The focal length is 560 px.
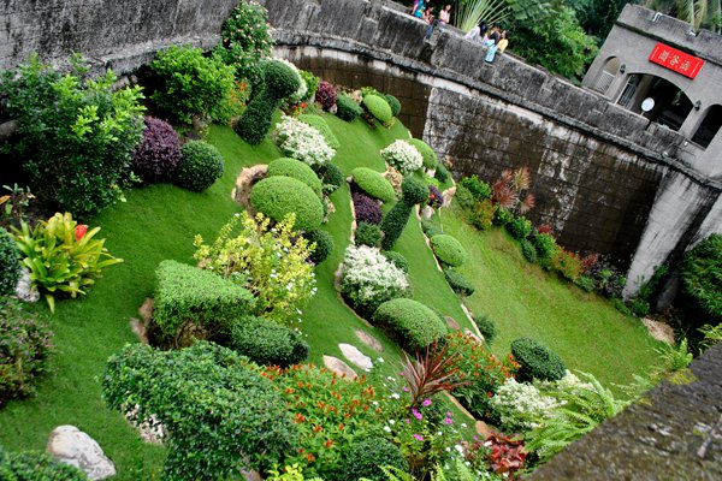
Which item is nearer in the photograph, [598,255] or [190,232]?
[190,232]

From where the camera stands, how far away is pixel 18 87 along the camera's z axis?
5.54m

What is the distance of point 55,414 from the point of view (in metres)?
4.27

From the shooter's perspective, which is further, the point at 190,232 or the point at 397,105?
the point at 397,105

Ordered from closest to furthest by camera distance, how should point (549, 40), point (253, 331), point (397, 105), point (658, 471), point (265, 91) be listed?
point (658, 471) < point (253, 331) < point (265, 91) < point (397, 105) < point (549, 40)

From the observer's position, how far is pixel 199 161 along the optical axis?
24.6ft

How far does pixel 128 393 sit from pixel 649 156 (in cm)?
2104

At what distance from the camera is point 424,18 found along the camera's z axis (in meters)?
19.4

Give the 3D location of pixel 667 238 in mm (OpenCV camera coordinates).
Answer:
(11525, -68, 21094)

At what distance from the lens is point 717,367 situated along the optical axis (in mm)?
2840

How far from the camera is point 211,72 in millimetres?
8117

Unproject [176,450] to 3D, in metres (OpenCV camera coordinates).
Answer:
(-1.24, 1.41, 3.76)

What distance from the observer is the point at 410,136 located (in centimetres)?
1777

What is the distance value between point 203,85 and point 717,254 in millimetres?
19217

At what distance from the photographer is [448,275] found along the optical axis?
1317 cm

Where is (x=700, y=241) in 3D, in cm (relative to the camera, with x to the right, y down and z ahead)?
(1247, 2, 2056)

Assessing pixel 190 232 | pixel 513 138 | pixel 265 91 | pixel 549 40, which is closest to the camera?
pixel 190 232

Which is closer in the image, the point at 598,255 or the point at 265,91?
the point at 265,91

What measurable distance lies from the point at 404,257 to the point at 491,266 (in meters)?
6.12

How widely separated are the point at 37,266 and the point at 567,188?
19.1 m

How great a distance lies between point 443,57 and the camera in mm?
17953

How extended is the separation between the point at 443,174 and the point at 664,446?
15787mm

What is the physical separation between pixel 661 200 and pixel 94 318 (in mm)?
21111
